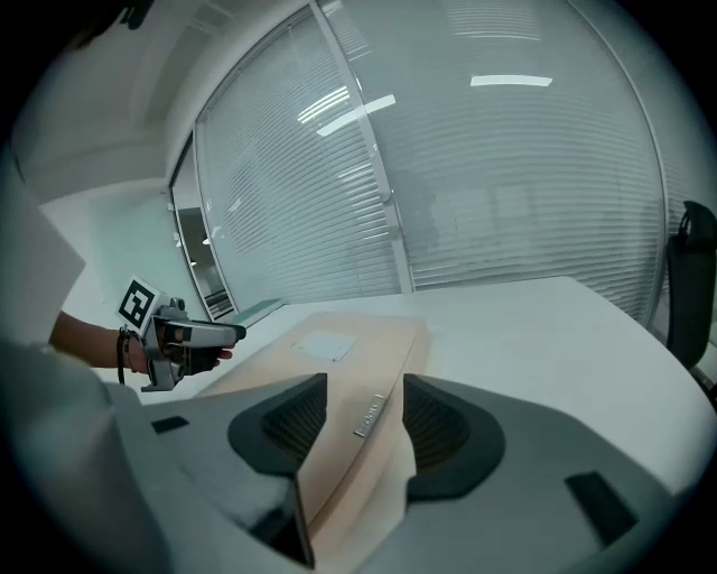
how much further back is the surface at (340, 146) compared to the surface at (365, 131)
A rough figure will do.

60 mm.

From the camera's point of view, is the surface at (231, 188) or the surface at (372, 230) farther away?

The surface at (231, 188).

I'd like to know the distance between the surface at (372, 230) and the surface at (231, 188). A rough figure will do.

786 mm.

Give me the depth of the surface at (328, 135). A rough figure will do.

431 mm.

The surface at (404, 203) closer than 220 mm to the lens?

No.

